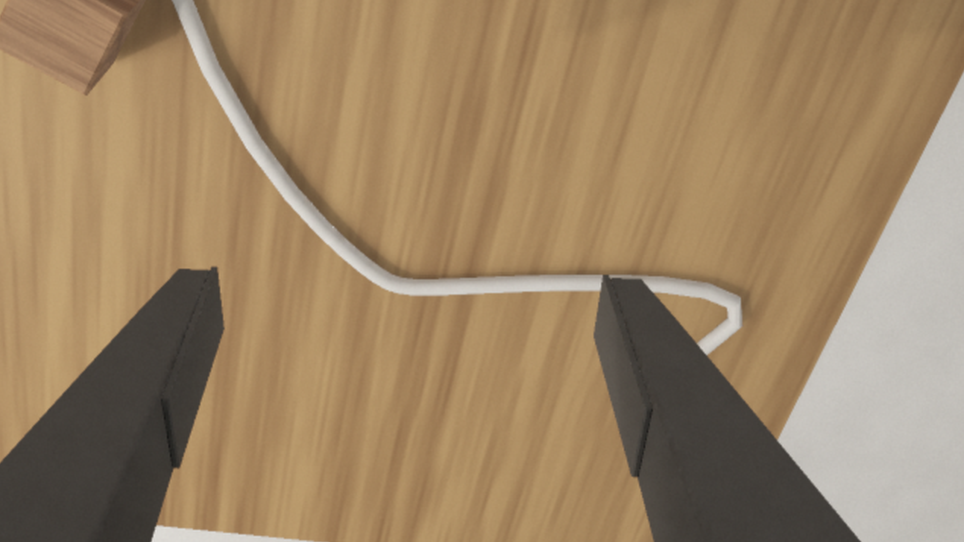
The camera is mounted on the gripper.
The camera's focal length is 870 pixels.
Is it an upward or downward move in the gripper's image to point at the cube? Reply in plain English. Nudge it up.
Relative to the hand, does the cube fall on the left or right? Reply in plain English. Looks like left.
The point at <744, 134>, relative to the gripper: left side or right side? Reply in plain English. Right, as far as I can tell.
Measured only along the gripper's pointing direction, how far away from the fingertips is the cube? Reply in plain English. 5.5 cm ahead.
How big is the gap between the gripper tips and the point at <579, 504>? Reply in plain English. 16.5 cm, roughly.
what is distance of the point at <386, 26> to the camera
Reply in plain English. About 20.0 cm from the camera.
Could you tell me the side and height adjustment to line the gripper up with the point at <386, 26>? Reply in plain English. Correction is 0.6 cm to the left and 2.1 cm up.
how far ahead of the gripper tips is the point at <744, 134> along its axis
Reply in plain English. Around 8.0 cm to go.
